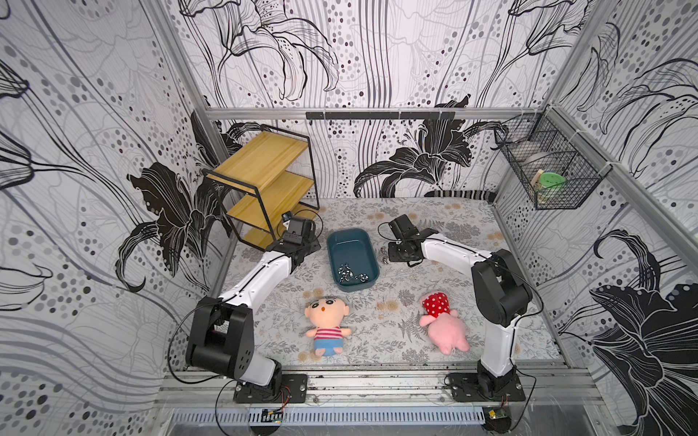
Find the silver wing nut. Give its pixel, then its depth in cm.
(382, 249), 104.5 cm
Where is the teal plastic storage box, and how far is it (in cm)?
(354, 249), 104.7 cm
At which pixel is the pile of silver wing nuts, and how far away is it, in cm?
(345, 274), 97.9 cm
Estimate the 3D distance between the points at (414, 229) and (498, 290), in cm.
31.0
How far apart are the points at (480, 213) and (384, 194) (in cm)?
43.7
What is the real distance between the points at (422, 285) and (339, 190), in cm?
56.9
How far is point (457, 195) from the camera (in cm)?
123.1
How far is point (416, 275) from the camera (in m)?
0.985
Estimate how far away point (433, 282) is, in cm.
96.9
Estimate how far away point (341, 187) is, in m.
1.231
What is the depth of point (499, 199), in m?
1.248
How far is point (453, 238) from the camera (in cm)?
109.5
